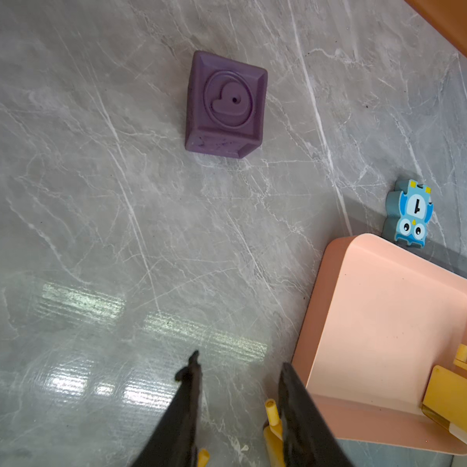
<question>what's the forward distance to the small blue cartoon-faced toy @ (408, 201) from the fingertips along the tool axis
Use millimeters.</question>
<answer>218 mm.</answer>
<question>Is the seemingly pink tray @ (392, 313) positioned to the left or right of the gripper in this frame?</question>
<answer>Right.</answer>
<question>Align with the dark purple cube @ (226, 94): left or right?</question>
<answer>Left.</answer>
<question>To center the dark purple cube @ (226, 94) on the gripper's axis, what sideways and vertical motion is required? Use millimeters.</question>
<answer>Left: 13 mm; up: 84 mm.</answer>
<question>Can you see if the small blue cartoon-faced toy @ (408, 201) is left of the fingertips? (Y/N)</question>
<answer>N.</answer>
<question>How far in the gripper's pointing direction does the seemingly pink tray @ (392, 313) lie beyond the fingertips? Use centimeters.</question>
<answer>17.9 cm.</answer>
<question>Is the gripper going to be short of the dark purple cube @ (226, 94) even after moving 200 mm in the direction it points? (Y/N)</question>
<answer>N.</answer>
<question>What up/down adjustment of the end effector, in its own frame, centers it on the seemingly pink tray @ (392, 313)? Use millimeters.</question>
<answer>Down: 142 mm.</answer>
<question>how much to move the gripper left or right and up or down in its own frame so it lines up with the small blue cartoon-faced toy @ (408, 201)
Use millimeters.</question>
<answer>Right: 188 mm; down: 20 mm.</answer>
